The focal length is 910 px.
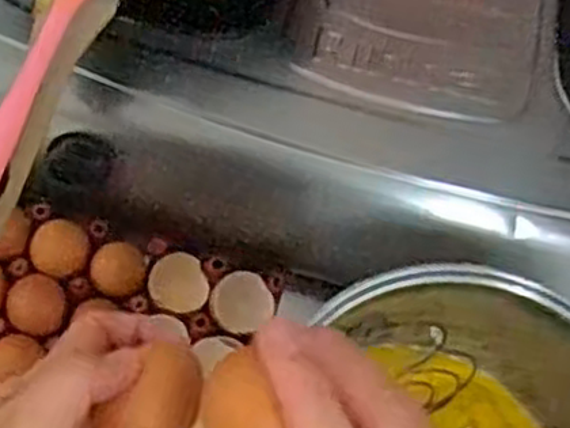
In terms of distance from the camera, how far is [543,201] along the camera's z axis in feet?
2.344

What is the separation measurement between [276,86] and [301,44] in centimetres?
3.8

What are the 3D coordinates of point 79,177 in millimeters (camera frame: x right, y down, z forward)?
(-154, -27, 664)

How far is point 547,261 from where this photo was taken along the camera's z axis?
70.9 centimetres

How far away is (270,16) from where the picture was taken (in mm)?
679

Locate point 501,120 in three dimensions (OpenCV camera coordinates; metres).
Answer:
(0.153, -0.069, 0.705)

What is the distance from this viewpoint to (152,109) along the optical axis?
2.212 ft

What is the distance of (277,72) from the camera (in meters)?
0.689

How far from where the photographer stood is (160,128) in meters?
0.681

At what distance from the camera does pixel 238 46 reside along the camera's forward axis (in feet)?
2.226

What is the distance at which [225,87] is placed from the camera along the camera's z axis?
2.258 ft

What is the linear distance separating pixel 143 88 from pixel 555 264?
0.324 meters

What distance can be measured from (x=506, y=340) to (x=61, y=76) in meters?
0.410

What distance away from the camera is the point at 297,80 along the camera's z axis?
69.4 centimetres

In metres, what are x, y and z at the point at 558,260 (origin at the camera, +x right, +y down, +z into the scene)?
(0.191, 0.033, 0.703)

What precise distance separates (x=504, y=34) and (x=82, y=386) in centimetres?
47.6
